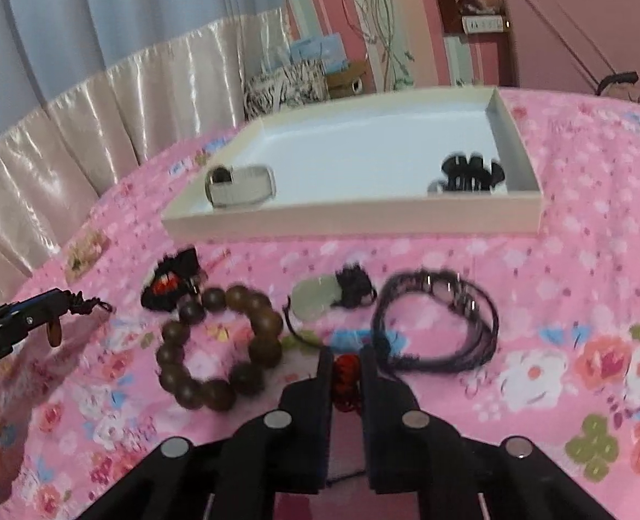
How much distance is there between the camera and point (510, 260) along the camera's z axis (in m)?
0.186

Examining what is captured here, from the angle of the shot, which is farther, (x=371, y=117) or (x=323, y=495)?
(x=371, y=117)

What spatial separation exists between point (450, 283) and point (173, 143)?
75.8 centimetres

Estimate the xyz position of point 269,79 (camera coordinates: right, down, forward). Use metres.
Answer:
(-0.150, -0.509, 0.845)

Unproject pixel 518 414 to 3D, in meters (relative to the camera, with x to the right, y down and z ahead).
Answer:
(0.088, 0.069, 0.120)

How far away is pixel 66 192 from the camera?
1.562 ft

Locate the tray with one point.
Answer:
(354, 223)

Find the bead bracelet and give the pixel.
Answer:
(219, 346)

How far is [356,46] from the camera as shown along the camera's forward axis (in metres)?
1.077

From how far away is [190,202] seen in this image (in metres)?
0.345

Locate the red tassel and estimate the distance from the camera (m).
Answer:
(346, 380), 0.102 m

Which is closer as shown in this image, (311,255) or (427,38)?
(311,255)

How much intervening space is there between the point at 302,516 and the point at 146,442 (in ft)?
0.347

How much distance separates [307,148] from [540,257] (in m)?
0.298

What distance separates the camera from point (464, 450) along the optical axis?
0.058m

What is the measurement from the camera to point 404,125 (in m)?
0.371

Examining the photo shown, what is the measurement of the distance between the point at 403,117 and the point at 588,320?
13.11 inches

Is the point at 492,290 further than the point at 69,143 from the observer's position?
No

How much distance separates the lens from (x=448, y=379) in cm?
14.6

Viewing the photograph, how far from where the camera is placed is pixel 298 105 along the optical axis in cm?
87.6
